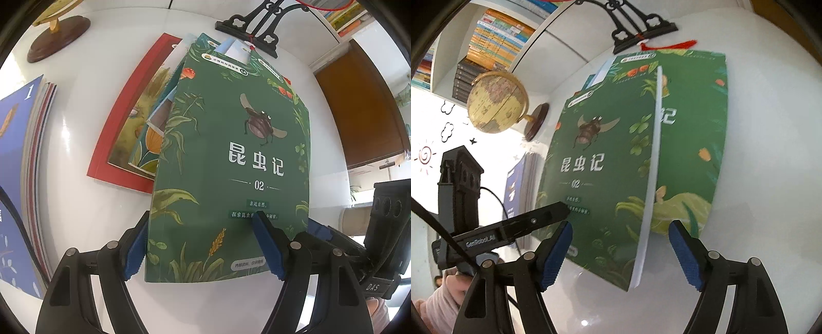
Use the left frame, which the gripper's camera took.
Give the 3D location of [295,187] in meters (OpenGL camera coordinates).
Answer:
(0.096, -0.017, -0.146)

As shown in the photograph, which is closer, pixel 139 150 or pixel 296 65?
pixel 139 150

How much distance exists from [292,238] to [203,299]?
0.364 ft

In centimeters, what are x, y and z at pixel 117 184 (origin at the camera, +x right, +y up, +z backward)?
(-6.9, -1.0, -11.5)

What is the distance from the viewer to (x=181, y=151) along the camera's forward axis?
106 millimetres

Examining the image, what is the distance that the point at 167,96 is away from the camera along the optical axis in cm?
12.1

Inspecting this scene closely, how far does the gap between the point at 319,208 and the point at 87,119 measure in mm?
351

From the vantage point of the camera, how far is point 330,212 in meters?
0.23

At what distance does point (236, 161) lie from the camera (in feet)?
0.40

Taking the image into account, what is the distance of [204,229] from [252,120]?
10.4cm

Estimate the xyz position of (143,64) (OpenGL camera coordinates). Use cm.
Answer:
(-7.0, 12.4, -14.3)

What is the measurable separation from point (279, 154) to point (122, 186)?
0.15 metres

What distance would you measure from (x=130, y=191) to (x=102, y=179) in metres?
0.03

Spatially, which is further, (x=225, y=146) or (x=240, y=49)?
(x=240, y=49)

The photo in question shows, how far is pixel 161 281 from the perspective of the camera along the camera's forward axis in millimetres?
83

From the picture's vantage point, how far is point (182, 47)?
0.16m

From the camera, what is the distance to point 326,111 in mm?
322

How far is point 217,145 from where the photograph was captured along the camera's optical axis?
0.12 meters

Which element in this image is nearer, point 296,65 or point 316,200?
point 316,200

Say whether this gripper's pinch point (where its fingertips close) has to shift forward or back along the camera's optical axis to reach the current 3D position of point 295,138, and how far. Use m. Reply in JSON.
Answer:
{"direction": "forward", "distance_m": 0.031}

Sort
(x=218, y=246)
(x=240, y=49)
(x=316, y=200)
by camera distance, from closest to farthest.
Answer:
(x=218, y=246) → (x=240, y=49) → (x=316, y=200)

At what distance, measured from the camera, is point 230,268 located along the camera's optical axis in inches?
4.10

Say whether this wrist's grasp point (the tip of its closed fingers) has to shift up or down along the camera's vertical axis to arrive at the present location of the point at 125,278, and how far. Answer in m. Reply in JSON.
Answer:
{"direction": "down", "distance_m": 0.017}

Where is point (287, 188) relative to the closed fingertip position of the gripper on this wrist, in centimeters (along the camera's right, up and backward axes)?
(8.3, 1.8, -1.0)

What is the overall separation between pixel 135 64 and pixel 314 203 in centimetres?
33.2

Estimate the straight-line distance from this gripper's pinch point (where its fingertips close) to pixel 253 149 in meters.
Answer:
0.07

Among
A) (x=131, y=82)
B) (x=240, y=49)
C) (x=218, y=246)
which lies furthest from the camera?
(x=240, y=49)
